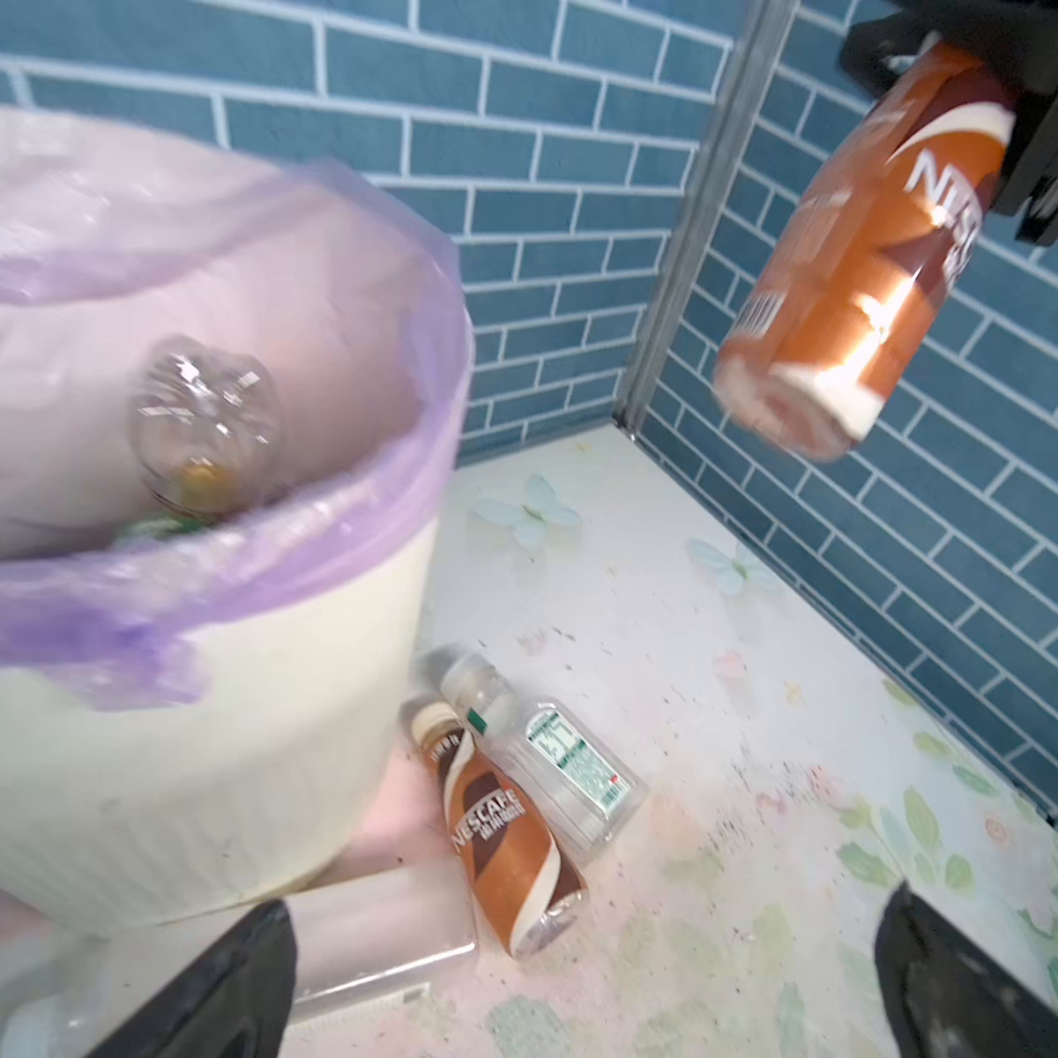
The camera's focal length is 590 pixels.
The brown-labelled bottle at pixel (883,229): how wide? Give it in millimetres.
About 55 millimetres.

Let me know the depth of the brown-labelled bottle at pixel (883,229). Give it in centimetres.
Its depth is about 18.2 centimetres.

